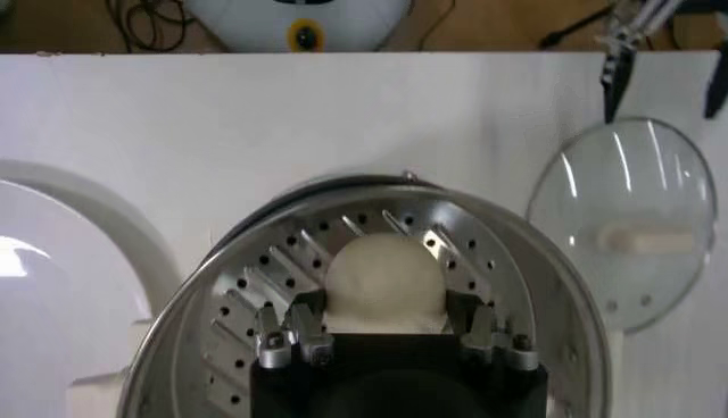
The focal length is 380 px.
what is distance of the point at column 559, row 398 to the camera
0.281 m
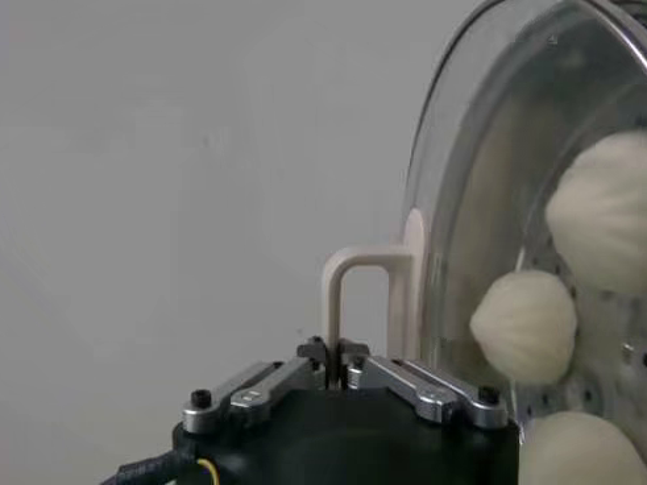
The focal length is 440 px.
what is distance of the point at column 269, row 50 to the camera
0.515 m
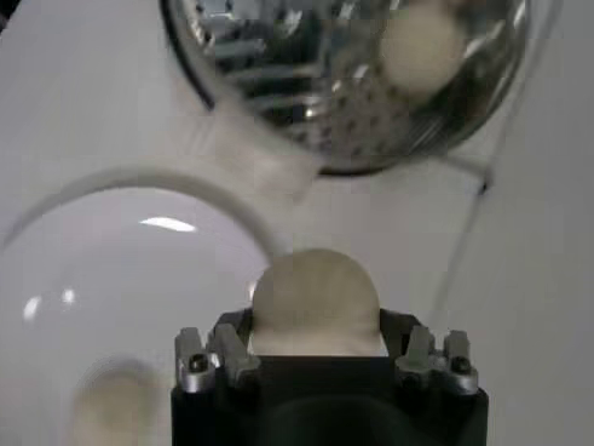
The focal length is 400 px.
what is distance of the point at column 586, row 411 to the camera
0.334 m
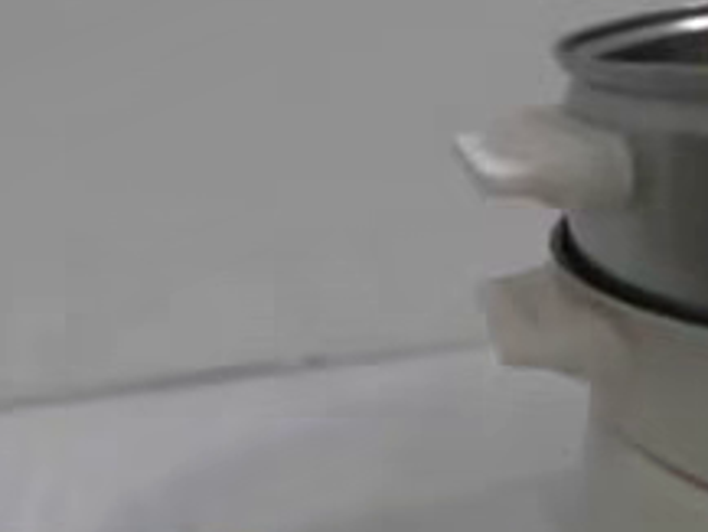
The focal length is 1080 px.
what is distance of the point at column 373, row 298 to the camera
0.725 m
